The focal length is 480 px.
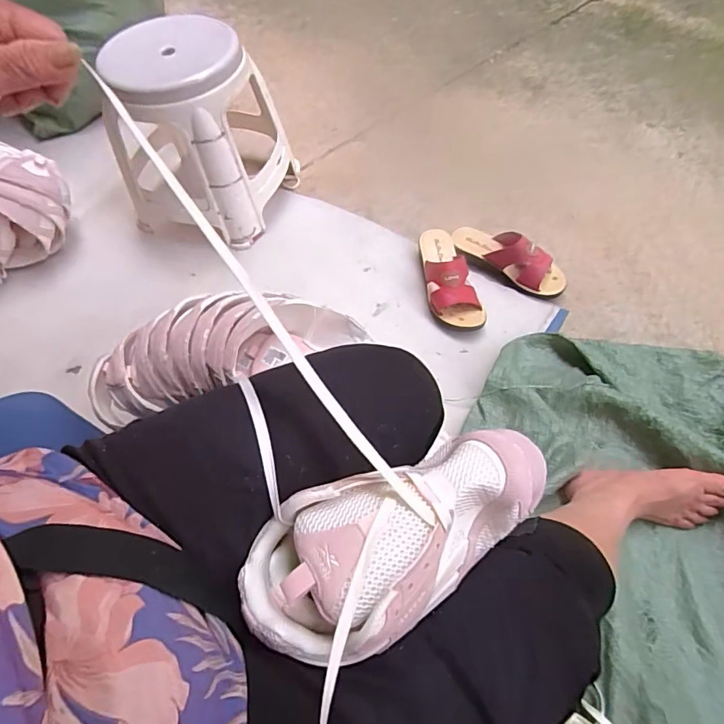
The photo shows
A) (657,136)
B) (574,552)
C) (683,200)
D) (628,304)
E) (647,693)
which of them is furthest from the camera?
(657,136)

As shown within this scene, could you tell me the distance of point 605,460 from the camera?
71.7cm

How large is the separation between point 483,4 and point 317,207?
1.00 m

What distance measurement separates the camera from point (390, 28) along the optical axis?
4.594 ft

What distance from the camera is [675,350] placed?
0.79 metres

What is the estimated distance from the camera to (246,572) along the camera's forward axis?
0.32 m

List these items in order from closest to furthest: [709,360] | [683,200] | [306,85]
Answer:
[709,360] → [683,200] → [306,85]

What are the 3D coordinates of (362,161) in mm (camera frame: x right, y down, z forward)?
(2, -465, 1112)

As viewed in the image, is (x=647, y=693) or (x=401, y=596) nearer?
(x=401, y=596)

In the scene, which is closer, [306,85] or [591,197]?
[591,197]

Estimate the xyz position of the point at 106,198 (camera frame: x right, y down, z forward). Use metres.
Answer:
(-0.573, -0.365, 1.072)

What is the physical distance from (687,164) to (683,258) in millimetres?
278

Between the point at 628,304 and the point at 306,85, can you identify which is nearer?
the point at 628,304

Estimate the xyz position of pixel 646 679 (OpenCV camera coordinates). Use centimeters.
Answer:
(32.3, 36.0, 54.3)

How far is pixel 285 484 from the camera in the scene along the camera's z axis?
344 millimetres

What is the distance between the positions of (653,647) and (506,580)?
1.247 ft

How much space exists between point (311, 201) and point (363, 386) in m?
0.75

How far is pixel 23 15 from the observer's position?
273 millimetres

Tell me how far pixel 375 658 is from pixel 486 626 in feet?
0.27

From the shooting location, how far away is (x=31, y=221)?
0.90m

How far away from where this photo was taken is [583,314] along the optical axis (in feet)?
2.83

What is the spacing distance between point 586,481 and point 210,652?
530 mm

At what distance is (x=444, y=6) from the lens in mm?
1448
